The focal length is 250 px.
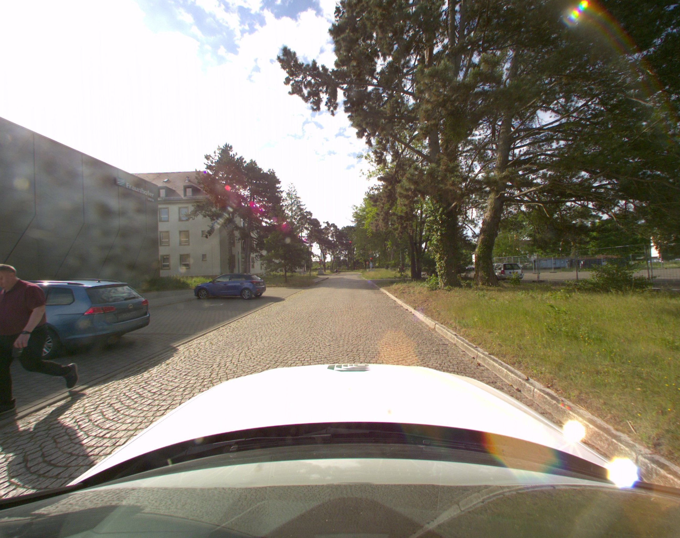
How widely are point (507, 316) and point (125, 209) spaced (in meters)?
27.9

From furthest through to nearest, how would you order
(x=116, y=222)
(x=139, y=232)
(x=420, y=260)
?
(x=139, y=232) > (x=116, y=222) > (x=420, y=260)

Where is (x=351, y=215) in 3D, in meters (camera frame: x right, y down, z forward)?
(0.53, -4.20, 20.63)

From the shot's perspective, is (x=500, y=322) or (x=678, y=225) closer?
(x=500, y=322)

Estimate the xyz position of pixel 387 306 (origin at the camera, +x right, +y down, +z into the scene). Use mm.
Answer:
(1716, 1533, 10186)

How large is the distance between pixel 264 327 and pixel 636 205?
1208 cm

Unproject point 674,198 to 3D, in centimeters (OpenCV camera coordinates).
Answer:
(1002, -205, 772)

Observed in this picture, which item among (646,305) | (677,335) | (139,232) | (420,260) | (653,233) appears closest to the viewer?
(677,335)

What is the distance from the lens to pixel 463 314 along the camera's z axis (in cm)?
633

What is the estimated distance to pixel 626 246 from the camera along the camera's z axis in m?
11.7

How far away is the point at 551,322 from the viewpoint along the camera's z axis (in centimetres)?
472

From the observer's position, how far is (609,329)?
13.4 ft

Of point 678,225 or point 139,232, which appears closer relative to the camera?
point 678,225

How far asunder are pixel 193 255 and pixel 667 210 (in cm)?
4330

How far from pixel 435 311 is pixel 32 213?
23137 mm

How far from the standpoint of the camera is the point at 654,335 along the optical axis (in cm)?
384

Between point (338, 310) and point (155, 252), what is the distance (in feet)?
79.0

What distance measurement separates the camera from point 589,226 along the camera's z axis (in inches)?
560

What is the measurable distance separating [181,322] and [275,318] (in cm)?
301

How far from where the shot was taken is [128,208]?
2184 centimetres

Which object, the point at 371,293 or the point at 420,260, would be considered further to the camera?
the point at 420,260

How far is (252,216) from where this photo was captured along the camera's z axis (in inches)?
1383

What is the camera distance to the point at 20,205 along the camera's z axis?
14670 mm
